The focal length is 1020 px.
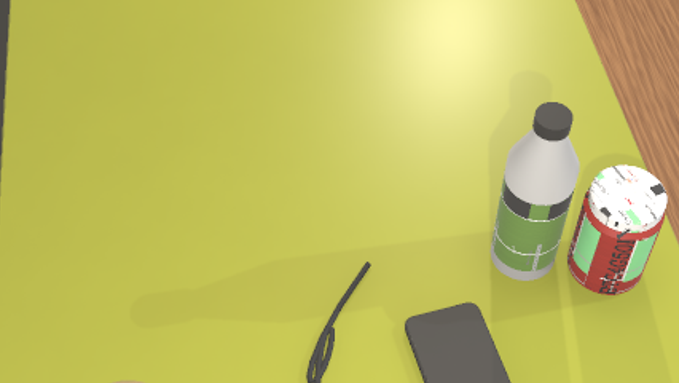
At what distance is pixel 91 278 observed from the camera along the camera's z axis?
928 mm

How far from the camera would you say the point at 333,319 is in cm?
89.2

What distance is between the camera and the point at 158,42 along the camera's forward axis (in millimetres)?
1118

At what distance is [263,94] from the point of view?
1068 mm

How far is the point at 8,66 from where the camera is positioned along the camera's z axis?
3.600 feet
